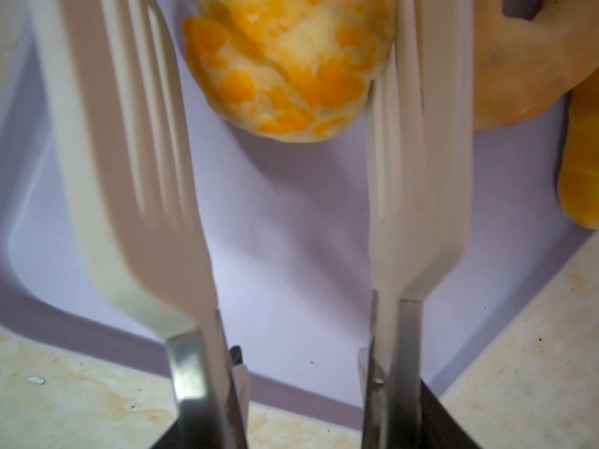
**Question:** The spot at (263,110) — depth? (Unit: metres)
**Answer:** Looks like 0.068 metres.

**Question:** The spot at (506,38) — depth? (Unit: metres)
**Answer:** Looks like 0.086 metres.

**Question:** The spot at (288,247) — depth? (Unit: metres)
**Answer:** Looks like 0.130 metres.

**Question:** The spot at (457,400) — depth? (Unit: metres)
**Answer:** Looks like 0.213 metres.

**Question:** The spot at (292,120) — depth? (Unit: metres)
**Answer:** Looks like 0.071 metres.

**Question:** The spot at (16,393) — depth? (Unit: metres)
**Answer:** Looks like 0.137 metres.

